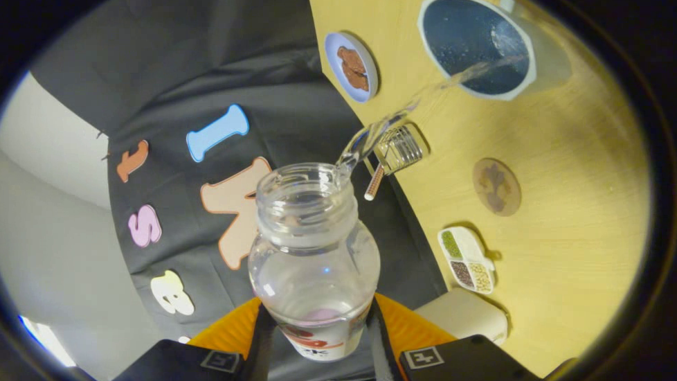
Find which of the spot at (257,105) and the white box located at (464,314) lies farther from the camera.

spot at (257,105)

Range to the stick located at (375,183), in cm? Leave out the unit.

35.1

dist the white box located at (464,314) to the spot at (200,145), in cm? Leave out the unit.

107.1

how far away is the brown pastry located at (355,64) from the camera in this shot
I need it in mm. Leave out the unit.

422

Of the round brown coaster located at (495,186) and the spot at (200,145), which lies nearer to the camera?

round brown coaster located at (495,186)

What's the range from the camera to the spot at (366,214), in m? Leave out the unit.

0.707

